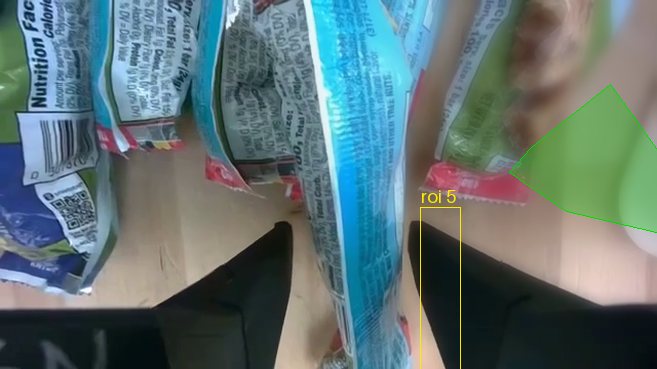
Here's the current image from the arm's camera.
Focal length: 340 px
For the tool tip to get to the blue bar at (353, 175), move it 5 millimeters to the left, 34 millimeters up and 34 millimeters back.
